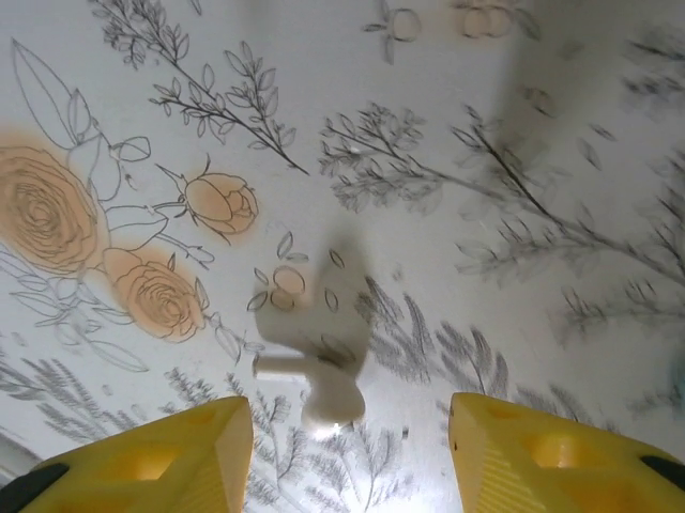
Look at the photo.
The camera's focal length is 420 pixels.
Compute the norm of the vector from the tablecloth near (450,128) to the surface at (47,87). 0.096m
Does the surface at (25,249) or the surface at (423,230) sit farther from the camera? the surface at (25,249)
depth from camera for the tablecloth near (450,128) 0.085m
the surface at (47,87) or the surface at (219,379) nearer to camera the surface at (47,87)
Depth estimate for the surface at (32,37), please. 0.096m
